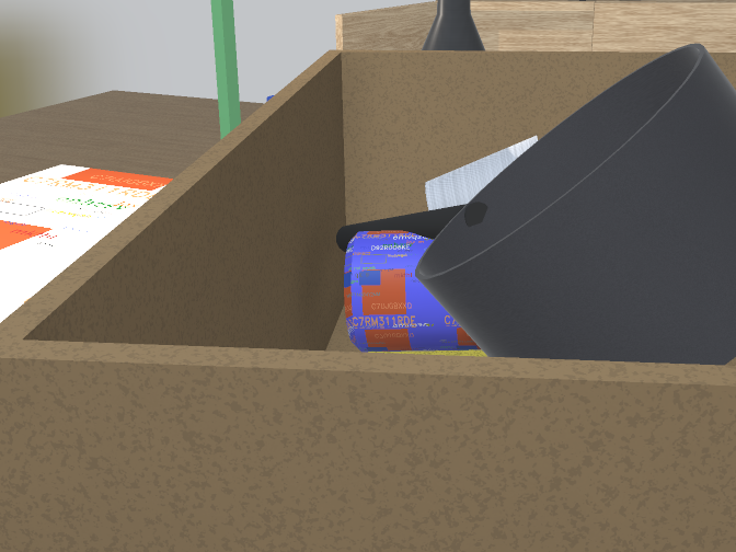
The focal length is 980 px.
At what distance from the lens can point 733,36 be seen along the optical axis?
171.0cm

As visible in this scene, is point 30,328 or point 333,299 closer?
point 30,328

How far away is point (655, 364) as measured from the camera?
0.257 meters

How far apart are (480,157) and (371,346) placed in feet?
0.750

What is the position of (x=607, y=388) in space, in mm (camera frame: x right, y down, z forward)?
(61, 29, 249)

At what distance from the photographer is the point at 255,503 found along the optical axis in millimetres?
275

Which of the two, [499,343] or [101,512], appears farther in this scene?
[499,343]

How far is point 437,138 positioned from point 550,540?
0.593 metres

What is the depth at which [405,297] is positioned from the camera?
65.7 cm

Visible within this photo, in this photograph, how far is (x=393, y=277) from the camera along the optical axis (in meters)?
0.660

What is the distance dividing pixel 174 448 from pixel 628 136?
1.426 feet

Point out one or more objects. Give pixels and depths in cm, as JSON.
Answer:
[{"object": "pot", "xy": [631, 231], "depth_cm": 45.4}]

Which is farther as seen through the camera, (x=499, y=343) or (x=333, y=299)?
(x=333, y=299)

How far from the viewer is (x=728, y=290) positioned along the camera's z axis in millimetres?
462

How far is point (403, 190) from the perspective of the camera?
2.785 feet

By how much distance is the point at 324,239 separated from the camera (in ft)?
2.501

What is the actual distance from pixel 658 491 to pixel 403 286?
1.334 feet

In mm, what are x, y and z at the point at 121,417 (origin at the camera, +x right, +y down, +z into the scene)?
(-68, 39, 271)
